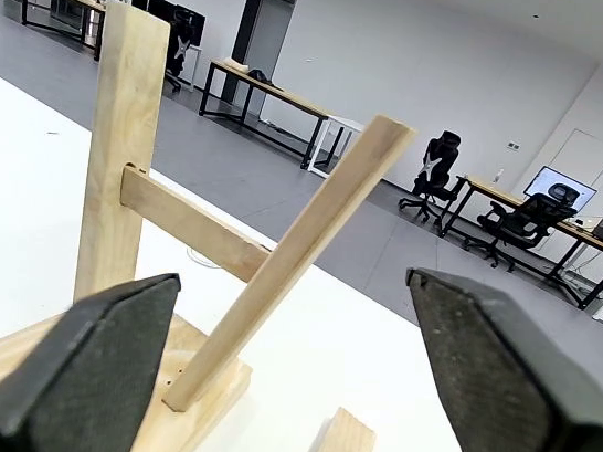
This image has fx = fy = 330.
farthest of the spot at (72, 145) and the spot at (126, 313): spot at (72, 145)
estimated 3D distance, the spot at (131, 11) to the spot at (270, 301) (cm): 15.3
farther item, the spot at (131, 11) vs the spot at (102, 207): spot at (102, 207)
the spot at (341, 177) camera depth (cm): 15.1
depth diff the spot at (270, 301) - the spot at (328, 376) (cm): -13.3
